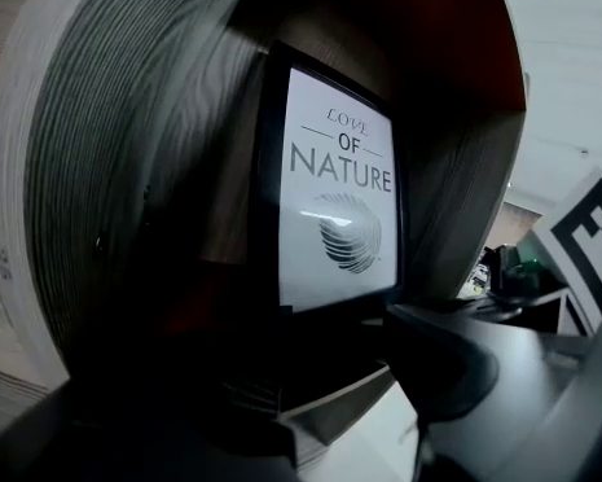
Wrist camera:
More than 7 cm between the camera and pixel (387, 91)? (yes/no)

Yes

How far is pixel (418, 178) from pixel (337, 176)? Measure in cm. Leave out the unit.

15.3

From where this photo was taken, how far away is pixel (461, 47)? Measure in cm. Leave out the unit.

8.1

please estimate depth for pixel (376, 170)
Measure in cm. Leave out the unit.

13.3

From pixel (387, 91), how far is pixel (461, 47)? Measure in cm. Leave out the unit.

9.4

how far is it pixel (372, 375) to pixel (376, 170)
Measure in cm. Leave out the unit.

16.0

